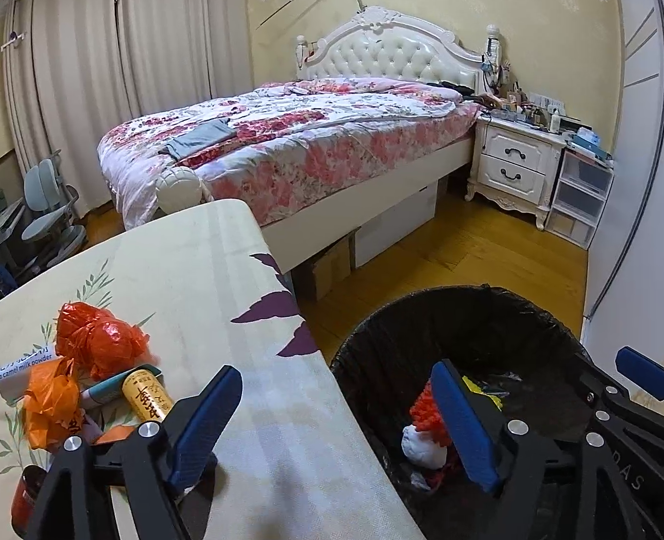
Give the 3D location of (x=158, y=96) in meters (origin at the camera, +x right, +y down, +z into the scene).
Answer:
(-1.569, -1.612, 2.055)

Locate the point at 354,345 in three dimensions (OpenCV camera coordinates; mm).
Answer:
(20, 67, 259)

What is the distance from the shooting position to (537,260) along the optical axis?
121.1 cm

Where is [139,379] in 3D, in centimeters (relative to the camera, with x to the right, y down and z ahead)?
(-10.6, 5.8, 13.1)

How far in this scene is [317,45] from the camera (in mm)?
2204

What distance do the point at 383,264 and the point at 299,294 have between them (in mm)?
385

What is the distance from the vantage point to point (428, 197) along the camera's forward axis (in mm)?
1397

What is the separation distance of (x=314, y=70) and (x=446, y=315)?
280.3cm

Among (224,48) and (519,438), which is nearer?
(519,438)

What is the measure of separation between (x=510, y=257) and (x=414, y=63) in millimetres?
1527

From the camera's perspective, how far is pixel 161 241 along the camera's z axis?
29.2cm

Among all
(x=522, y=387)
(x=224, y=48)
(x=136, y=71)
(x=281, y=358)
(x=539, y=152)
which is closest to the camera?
(x=281, y=358)

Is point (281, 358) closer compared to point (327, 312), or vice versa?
point (281, 358)

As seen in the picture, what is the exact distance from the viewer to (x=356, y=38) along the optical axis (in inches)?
74.68

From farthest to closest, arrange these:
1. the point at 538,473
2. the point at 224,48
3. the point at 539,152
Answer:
the point at 224,48 > the point at 539,152 > the point at 538,473

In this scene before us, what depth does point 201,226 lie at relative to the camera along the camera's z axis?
30.8cm

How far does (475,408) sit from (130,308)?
25.1 centimetres

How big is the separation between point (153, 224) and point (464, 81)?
2.06 meters

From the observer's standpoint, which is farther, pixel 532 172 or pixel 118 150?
pixel 532 172

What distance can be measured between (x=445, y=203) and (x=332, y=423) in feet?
5.67

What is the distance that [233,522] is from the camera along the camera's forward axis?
95mm

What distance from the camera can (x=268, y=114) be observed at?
0.88 meters

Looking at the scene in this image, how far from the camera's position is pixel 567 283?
1072 mm
